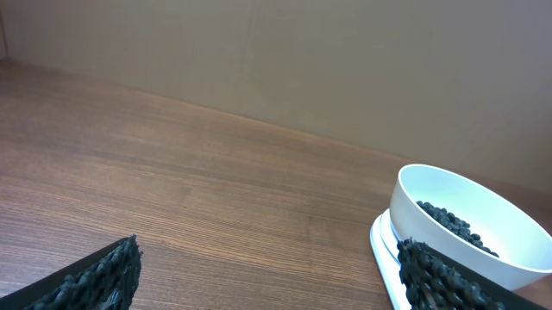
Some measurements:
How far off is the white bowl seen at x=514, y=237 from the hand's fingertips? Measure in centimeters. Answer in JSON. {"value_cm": 37.0}
